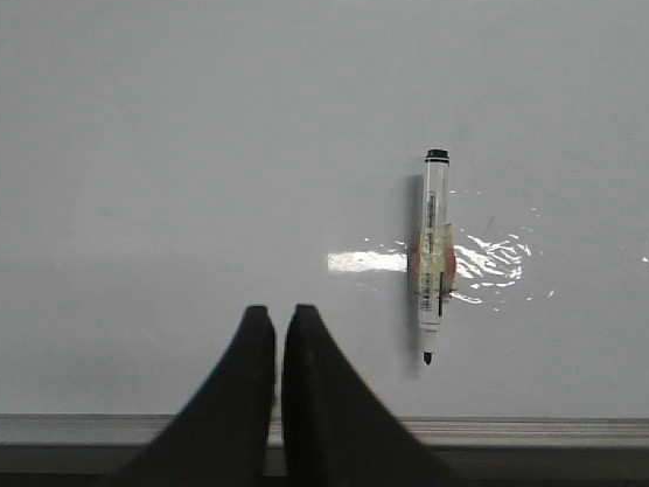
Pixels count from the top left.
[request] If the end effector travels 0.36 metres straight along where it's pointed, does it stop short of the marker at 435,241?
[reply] No.
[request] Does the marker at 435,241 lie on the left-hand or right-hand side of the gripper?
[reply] Right.
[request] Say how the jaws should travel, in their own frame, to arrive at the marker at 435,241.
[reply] Right 0.102 metres, down 0.091 metres, forward 0.232 metres.
